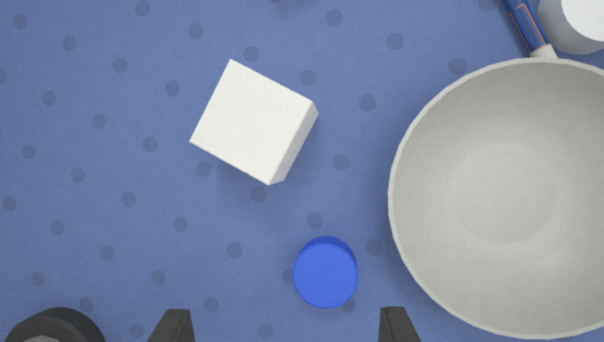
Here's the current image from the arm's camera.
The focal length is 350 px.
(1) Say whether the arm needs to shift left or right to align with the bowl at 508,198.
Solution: right
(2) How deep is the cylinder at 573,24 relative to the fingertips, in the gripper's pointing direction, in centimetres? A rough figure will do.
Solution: ~15 cm
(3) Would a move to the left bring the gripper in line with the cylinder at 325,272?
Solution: nope
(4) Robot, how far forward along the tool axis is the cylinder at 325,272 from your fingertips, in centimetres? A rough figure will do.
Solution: ~11 cm
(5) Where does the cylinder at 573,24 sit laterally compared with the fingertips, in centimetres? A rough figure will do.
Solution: 18 cm right
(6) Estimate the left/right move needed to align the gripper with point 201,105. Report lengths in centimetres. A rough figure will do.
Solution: 8 cm left
